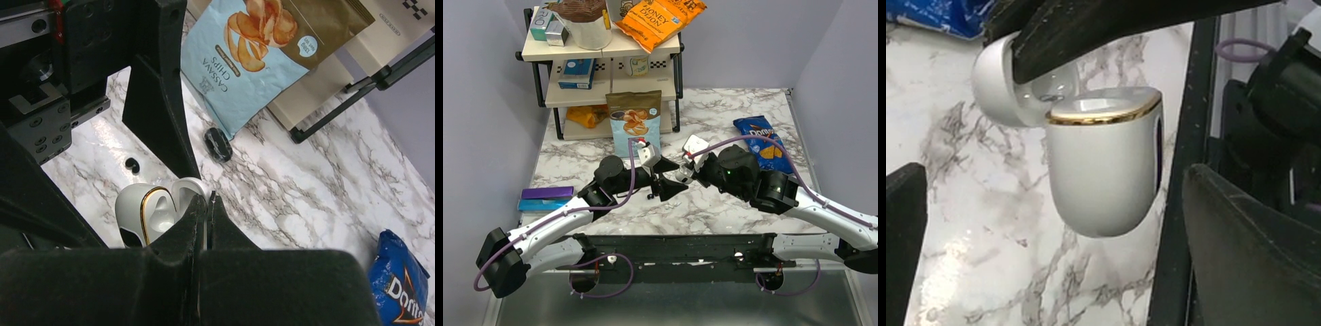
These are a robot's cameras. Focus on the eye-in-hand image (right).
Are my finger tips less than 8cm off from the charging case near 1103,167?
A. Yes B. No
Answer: A
